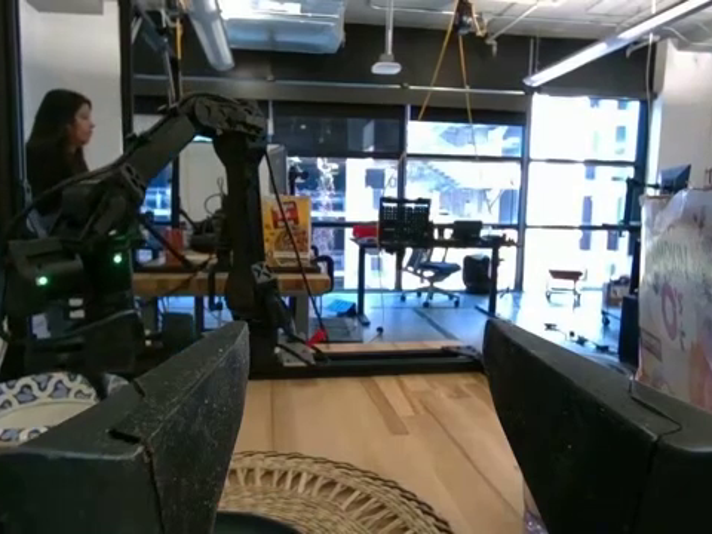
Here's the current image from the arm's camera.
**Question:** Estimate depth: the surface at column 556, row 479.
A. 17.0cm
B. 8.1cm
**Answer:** B

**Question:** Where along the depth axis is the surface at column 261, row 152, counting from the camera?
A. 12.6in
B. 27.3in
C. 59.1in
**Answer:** B

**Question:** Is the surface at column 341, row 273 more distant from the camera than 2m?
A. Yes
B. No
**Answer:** A

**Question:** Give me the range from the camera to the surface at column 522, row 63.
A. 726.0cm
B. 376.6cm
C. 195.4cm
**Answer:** B

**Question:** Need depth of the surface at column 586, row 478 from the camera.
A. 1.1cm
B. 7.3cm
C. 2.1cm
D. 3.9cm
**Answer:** B

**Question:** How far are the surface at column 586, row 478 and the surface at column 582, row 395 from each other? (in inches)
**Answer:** 0.5in.

